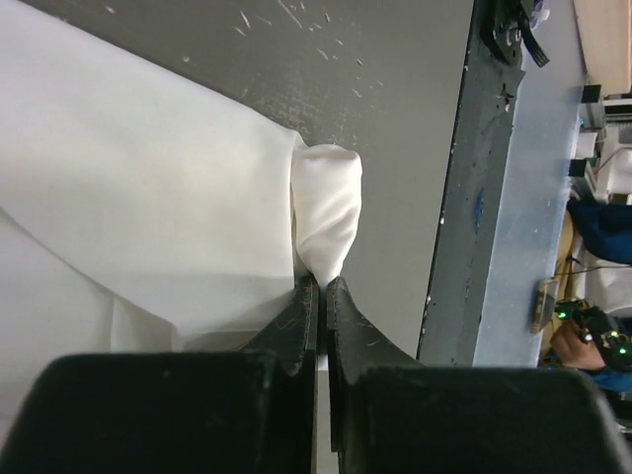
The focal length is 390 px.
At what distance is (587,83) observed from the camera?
2.092ft

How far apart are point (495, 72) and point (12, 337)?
322 mm

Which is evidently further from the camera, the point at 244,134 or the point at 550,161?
the point at 550,161

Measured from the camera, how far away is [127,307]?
3.91 inches

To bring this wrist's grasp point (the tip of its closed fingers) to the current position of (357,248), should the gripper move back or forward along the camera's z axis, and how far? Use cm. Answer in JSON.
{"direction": "forward", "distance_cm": 3.4}

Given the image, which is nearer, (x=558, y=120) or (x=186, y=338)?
(x=186, y=338)

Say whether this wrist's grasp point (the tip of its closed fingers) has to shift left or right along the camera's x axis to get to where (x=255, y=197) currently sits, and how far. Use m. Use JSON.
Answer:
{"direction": "left", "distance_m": 0.022}

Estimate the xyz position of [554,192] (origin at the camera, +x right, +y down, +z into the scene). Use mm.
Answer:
(344, -67, 563)

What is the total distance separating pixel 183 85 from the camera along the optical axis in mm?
100

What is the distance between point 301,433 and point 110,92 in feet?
0.272

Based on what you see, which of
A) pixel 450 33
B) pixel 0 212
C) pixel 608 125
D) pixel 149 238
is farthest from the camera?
pixel 608 125

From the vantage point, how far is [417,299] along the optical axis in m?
0.249

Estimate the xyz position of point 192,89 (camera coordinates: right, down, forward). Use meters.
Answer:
(-0.034, -0.039, 0.102)

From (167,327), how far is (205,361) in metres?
0.082

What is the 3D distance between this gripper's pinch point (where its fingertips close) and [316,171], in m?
0.045

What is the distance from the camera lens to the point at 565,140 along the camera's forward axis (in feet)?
1.893

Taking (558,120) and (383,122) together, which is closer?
(383,122)

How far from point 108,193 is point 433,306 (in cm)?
22.5

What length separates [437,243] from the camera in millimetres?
258

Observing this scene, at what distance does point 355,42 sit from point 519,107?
0.862 ft

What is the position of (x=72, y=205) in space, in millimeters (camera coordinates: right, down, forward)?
(-56, -7, 85)

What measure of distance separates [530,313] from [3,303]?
2.018 feet

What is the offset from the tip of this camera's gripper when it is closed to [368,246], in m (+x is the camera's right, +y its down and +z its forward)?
(0.023, -0.015, 0.042)

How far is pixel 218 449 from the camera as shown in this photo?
1.17 inches

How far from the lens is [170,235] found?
0.341ft

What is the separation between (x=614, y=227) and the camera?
90.1cm

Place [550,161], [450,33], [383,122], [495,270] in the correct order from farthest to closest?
[550,161] > [495,270] > [450,33] > [383,122]
